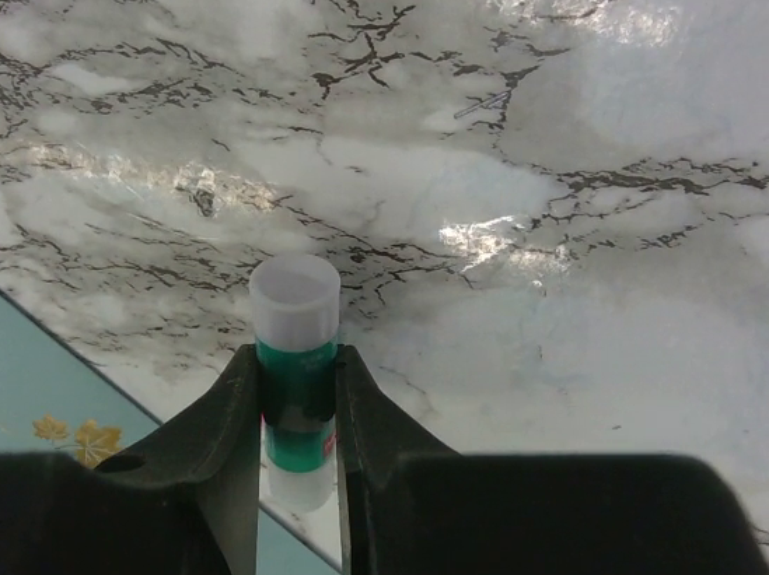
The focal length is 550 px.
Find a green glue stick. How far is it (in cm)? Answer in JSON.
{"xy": [294, 288], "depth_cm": 11.5}
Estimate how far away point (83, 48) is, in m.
0.126
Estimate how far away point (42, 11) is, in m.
0.123
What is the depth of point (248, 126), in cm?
13.1
